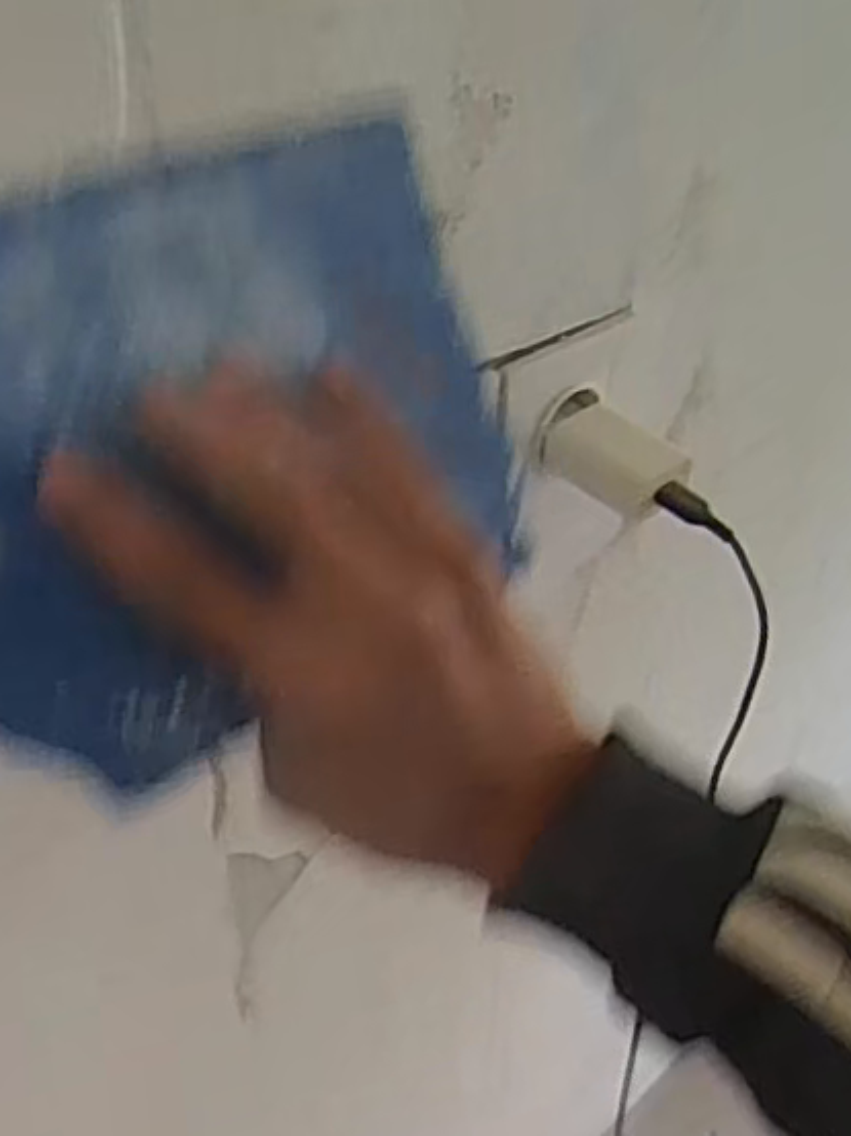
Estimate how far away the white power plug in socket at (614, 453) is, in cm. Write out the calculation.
Endpoints: (559, 399), (685, 483)
True span: about 6.5 cm
Span in pixels = sqrt((685 - 559)^2 + (483 - 399)^2) = 151 px
Focal length: about 1180 px
Distance from the camera = focal length * true span / span in pixels = 1180 * 6.5 / 151 = 50.8 cm
